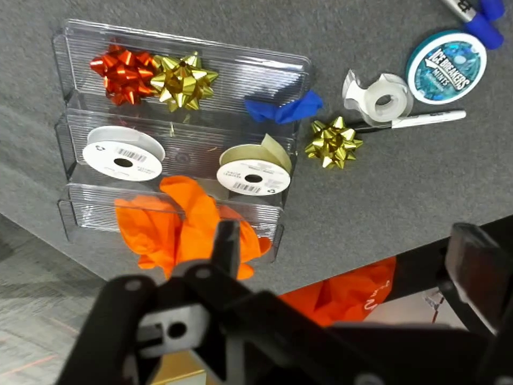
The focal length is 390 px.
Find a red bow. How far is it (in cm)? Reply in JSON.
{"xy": [123, 67], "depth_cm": 40.1}
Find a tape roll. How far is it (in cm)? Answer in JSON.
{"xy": [123, 153], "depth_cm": 41.3}
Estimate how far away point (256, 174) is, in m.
0.436
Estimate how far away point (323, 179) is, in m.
0.537
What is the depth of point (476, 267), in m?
0.140
